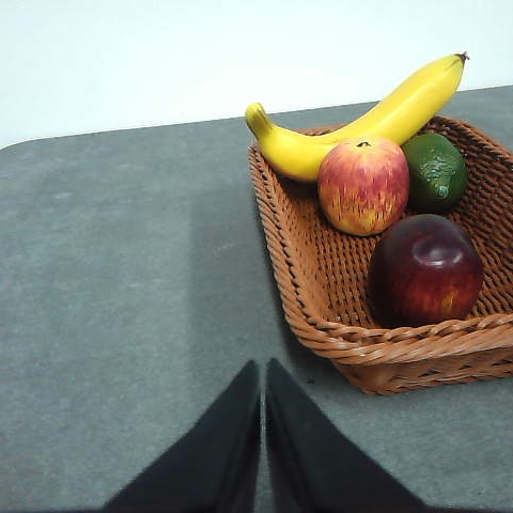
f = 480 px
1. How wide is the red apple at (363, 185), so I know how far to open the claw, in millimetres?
~66 millimetres
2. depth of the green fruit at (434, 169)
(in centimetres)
~37.1 centimetres
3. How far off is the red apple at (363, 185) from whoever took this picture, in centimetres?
~34.3 centimetres
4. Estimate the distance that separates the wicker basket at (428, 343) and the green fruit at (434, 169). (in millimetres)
~203 millimetres
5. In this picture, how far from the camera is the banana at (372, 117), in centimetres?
~40.6 centimetres
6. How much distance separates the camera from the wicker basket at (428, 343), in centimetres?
~20.7 centimetres
